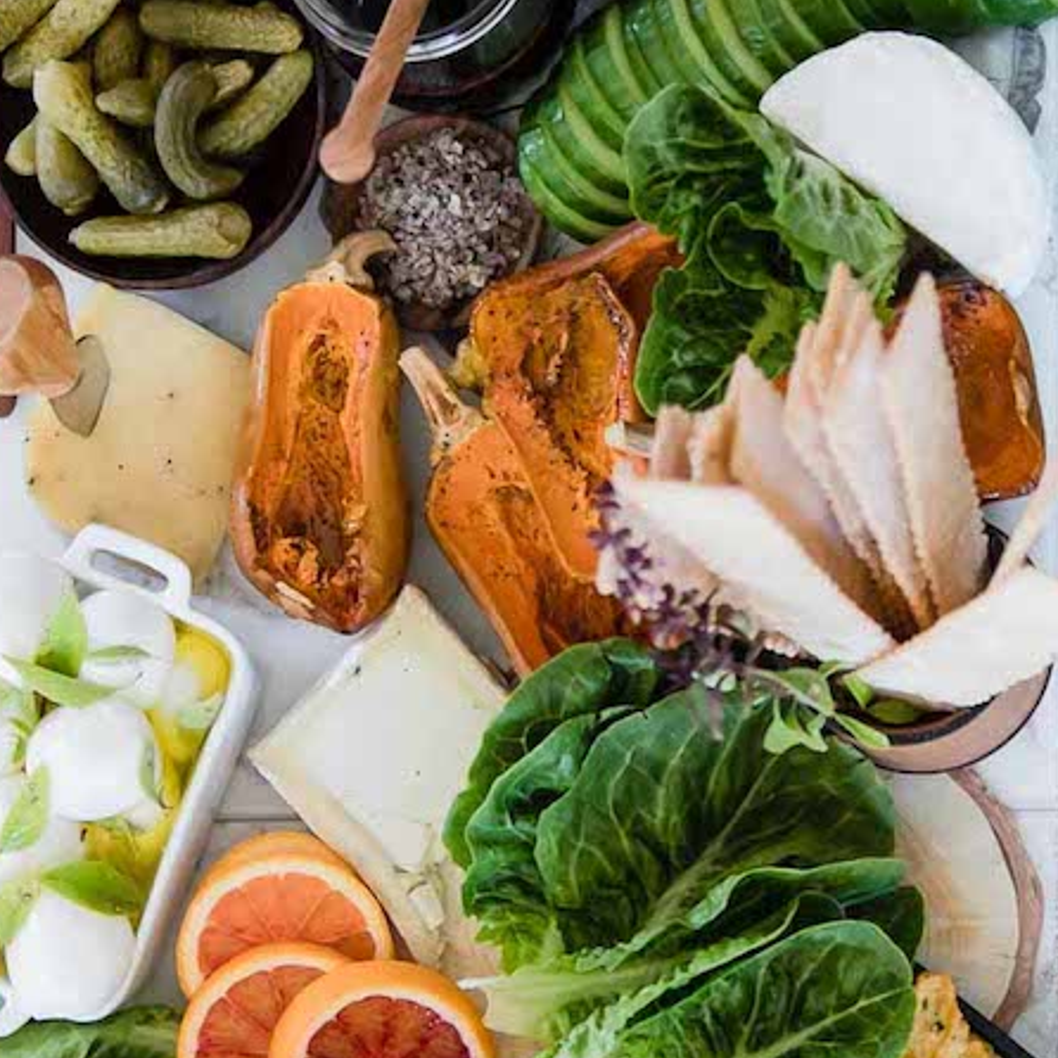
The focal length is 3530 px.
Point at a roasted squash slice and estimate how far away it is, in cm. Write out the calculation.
Pixel: (328, 449)
Opposite edges: (316, 622), (347, 238)
Span in the image = √((347 − 316)² + (622 − 238)²) = 385 px
Actual span ≈ 12.3 cm
Depth = focal length × actual span / span in the image = 3530 × 12.3 / 385 = 112.8 cm
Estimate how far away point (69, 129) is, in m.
1.11
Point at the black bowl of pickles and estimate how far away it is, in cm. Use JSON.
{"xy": [145, 103], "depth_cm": 111.9}
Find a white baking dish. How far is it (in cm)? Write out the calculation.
Pixel: (198, 805)
Opposite edges: (3, 1035), (186, 568)
Span in the image = √((186 − 3)² + (1035 − 568)²) = 502 px
Actual span ≈ 16.2 cm
Depth = focal length × actual span / span in the image = 3530 × 16.2 / 502 = 113.9 cm
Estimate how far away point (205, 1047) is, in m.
1.12
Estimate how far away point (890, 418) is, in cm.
93.8
